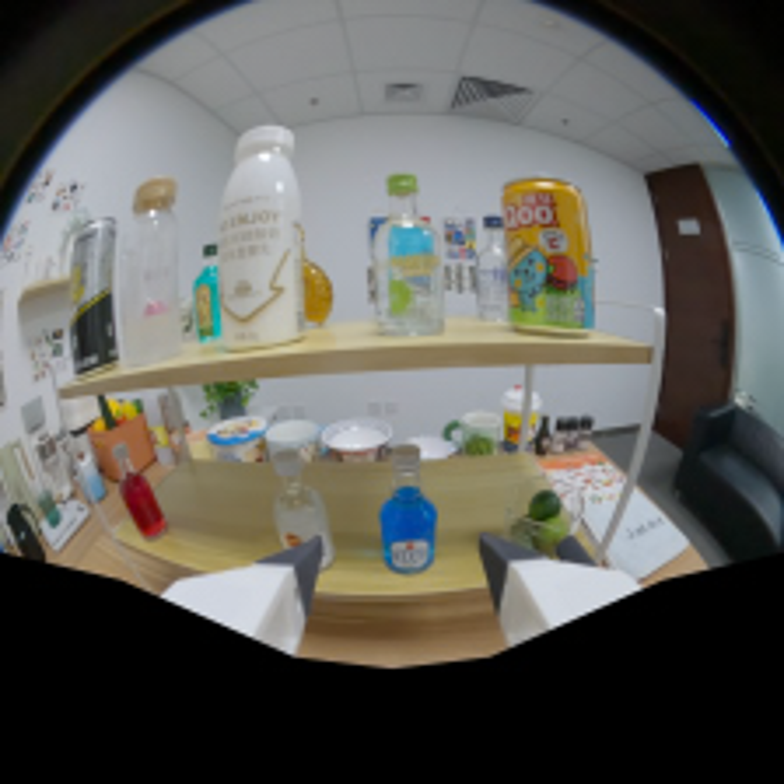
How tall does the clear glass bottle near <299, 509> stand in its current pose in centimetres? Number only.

9.9

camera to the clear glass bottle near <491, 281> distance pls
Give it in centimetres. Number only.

23.5

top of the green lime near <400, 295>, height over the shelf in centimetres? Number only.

20.0

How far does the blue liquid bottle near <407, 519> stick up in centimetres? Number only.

9.8

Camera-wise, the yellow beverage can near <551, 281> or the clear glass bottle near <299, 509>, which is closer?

yellow beverage can

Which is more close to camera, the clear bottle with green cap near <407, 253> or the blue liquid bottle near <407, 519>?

clear bottle with green cap

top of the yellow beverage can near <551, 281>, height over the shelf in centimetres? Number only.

25.7

